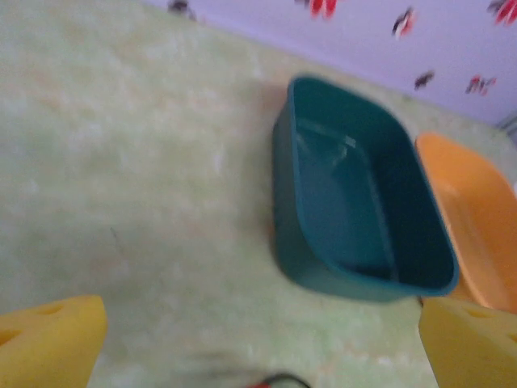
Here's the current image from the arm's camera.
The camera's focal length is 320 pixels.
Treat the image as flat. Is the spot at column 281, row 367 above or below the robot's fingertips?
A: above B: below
B
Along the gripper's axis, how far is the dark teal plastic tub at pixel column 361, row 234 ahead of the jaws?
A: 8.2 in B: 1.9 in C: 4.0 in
A
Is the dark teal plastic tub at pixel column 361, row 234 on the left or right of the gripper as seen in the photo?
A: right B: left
A
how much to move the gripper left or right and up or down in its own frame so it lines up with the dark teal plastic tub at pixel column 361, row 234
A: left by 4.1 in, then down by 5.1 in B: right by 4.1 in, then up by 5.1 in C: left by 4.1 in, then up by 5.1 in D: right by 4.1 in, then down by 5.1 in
D
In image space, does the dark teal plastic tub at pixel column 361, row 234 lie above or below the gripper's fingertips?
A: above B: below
A
